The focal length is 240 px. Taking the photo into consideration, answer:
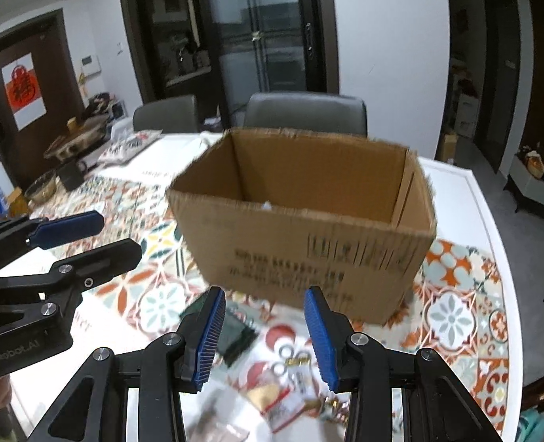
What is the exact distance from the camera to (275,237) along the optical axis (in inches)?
7.56

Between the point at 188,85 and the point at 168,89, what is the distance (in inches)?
11.51

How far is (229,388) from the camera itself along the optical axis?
207 millimetres

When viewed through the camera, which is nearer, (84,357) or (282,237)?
(282,237)

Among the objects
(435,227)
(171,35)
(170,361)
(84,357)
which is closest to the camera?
(170,361)

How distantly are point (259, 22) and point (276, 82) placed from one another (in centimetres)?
42.9

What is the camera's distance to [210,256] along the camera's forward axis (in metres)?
0.251

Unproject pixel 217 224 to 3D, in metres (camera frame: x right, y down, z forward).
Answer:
(-0.047, 0.003, 0.207)

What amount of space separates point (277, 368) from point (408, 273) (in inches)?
6.32

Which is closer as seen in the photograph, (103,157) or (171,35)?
(103,157)

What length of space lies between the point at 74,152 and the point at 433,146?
170.4 centimetres

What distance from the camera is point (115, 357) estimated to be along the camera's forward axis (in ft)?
0.211

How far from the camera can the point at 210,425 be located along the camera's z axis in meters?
0.175

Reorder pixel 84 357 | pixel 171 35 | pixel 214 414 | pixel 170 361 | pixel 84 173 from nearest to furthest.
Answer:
pixel 170 361 → pixel 214 414 → pixel 84 357 → pixel 84 173 → pixel 171 35

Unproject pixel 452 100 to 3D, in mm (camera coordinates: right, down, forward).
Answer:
(2393, -1608, 2264)

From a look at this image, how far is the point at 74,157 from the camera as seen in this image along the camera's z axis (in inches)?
23.67

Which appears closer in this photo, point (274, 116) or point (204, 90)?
point (274, 116)

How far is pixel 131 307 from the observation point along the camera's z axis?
287 millimetres

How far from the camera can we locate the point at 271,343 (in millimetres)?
245

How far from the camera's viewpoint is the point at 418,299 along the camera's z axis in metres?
0.259

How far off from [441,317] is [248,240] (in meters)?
0.255

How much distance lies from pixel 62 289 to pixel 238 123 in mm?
1801

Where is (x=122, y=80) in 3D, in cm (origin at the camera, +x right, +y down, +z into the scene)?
(-128.4, -123.9, 157.5)
